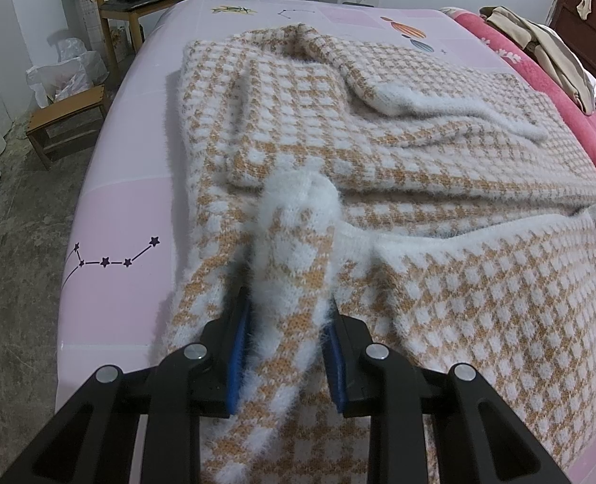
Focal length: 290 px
Q: Depth order question: does point column 438, row 399 come after point column 120, row 22 going away from the camera? Yes or no?
A: No.
Q: Give me the depth of point column 489, row 315.
A: Approximately 119 millimetres.
Q: does the camera sit more than 400 millimetres from point column 107, row 101
Yes or no?
A: Yes.
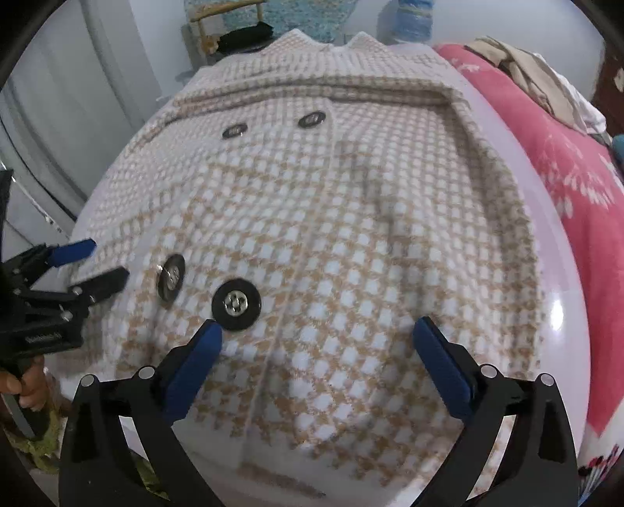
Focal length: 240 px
Q: Depth order question: does point column 193, row 411 come after point column 306, row 60 going away from the camera? Yes or no?
A: No.
Q: Give me the depth of point column 296, row 114.
A: Approximately 213 millimetres.
Q: does the camera sit more than 230 millimetres from point column 464, row 311
Yes or no?
A: No.
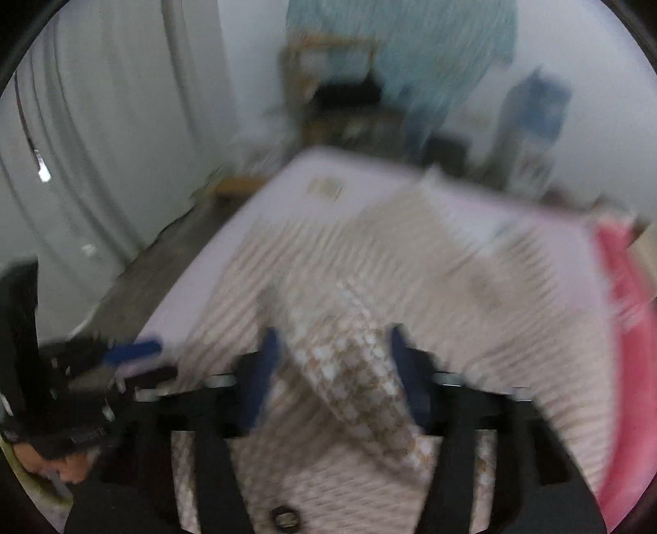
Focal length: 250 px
Q: Depth order question: does point column 507, row 314 come after point column 306, row 202 going away from the camera? Yes or no?
A: No.
Q: Give me the depth of point column 329, row 294.
A: Approximately 241 millimetres.
Q: does the camera sit more than 200 millimetres from point column 495, row 221
Yes or no?
A: Yes.
